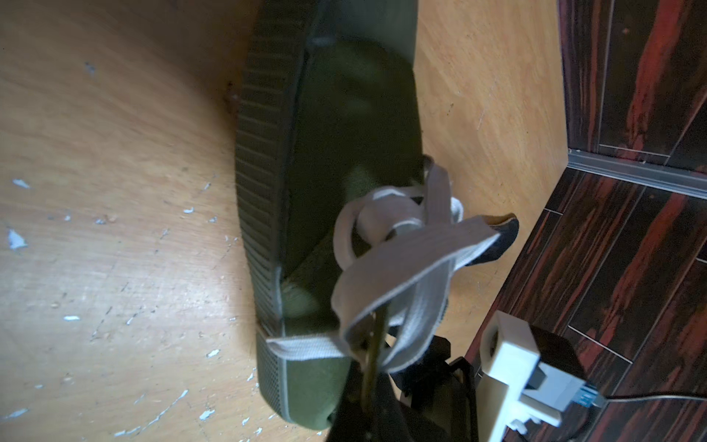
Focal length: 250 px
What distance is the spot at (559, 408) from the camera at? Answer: 14.4 centimeters
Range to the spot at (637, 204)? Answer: 55.2 centimeters
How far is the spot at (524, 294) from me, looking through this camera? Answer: 65.2 centimeters
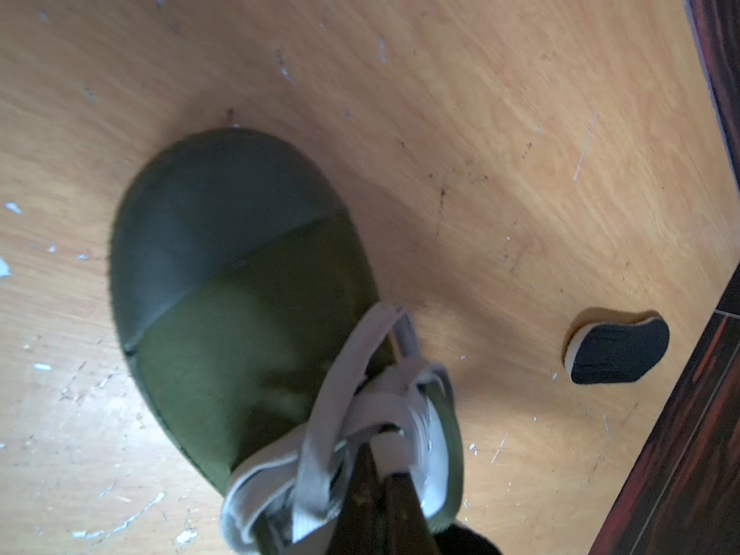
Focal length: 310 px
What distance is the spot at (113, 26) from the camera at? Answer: 10.9 centimeters
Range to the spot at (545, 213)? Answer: 24.2 centimeters
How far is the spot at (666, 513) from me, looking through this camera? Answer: 49.3 centimeters
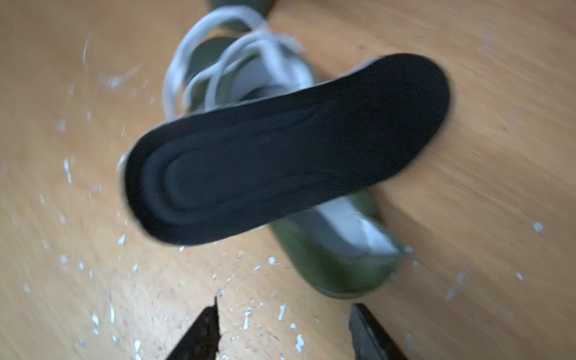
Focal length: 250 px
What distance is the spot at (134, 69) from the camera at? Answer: 28.1 centimeters
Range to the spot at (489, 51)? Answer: 28.0 centimeters
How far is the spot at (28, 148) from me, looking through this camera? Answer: 25.0 centimeters
